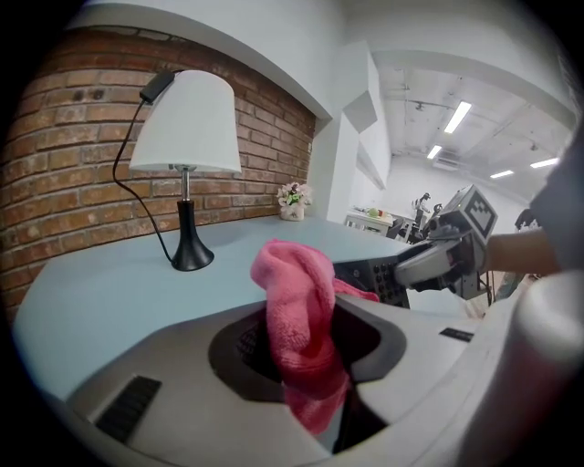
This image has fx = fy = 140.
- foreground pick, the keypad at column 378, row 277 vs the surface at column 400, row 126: The keypad at column 378, row 277.
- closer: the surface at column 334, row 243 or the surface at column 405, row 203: The surface at column 334, row 243.
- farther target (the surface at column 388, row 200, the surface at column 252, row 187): The surface at column 388, row 200.
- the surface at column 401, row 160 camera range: 3.73 m.
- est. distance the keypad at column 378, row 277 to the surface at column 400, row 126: 4.37 m.
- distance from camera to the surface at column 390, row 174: 4.03 m.
